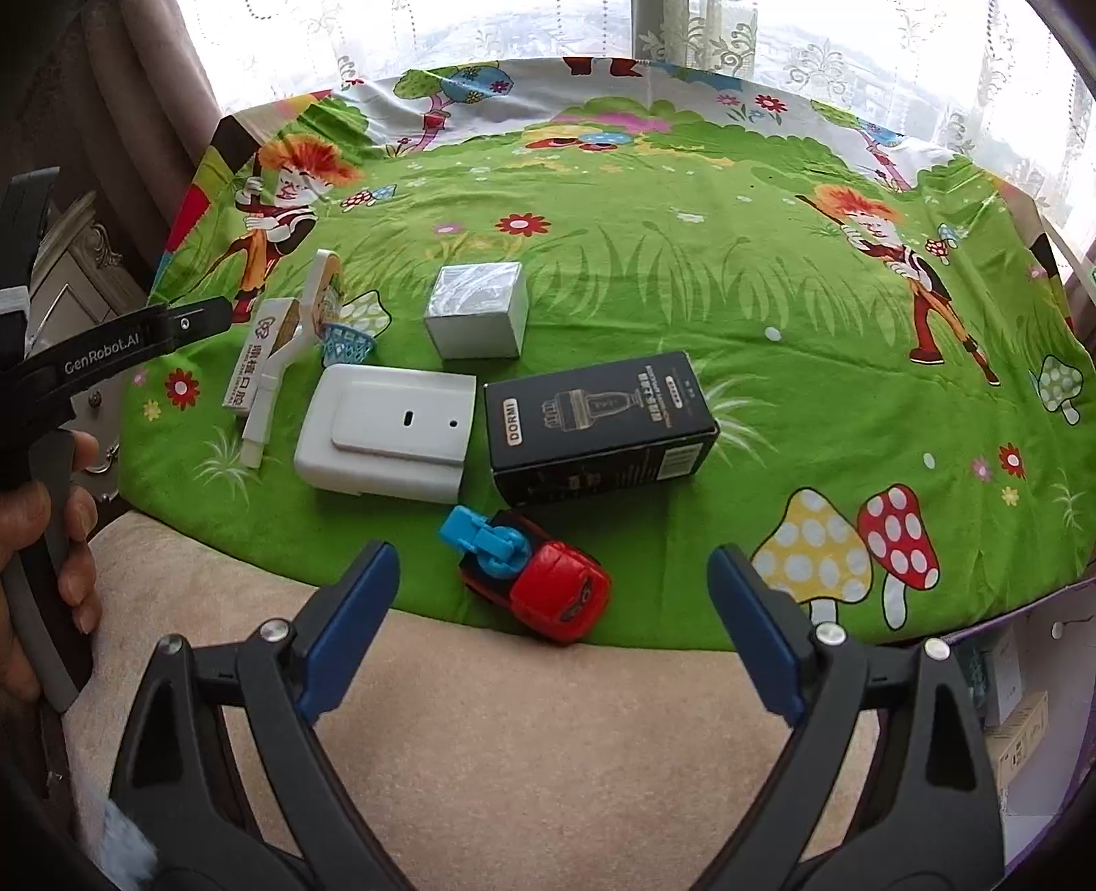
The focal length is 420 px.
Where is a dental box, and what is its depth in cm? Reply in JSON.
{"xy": [251, 367], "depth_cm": 20.8}
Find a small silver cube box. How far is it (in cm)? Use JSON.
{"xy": [477, 312], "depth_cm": 19.0}
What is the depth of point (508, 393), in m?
0.158
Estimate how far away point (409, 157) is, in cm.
39.3
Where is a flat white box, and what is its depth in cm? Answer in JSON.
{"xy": [391, 432], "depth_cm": 17.4}
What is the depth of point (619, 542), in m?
0.165
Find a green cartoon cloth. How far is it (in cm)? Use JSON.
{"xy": [686, 288], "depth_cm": 23.7}
